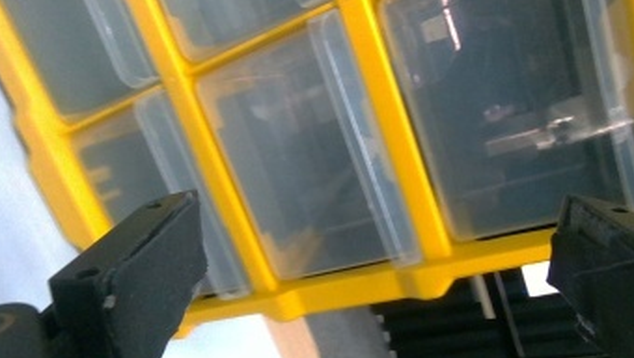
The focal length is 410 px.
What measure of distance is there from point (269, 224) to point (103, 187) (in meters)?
0.107

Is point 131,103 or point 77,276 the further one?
point 131,103

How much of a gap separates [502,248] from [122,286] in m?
0.152

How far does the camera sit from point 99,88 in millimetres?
225

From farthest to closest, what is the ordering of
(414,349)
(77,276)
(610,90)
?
(414,349) → (610,90) → (77,276)

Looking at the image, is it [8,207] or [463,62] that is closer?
[463,62]

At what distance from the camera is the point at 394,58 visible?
0.171 meters

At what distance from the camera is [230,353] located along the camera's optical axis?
0.349 m

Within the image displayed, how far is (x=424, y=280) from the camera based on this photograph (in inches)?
7.17

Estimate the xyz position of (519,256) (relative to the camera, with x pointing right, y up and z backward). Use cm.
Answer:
(8.5, -3.3, -16.5)

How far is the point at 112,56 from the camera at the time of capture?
0.652ft

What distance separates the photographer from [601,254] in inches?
2.97

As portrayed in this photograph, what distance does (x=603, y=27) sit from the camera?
13.7cm

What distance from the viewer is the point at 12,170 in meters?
0.235

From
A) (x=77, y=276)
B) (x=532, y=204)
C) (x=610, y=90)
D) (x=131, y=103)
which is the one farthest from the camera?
(x=131, y=103)

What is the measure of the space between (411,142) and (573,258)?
0.319ft

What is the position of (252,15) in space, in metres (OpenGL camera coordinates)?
(-0.029, 0.073, -0.185)

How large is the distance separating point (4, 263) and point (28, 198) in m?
0.039

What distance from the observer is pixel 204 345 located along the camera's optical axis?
32.5 centimetres

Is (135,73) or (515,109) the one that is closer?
(515,109)

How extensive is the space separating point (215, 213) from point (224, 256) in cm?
2.4

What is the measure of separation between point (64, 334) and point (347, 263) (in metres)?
0.153

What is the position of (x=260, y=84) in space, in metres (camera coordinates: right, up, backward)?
(-0.027, 0.044, -0.194)
